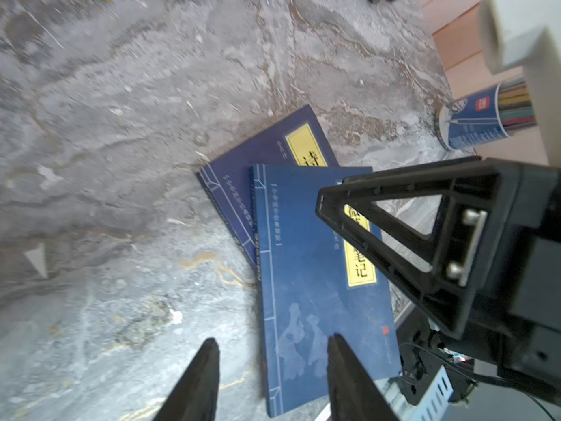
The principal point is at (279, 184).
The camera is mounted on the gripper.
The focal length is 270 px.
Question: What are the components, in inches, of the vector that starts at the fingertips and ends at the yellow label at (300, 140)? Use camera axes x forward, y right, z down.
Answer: (6.3, 1.0, -3.8)

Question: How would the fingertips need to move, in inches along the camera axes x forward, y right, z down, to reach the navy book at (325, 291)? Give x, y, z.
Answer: (5.6, 1.8, 1.2)

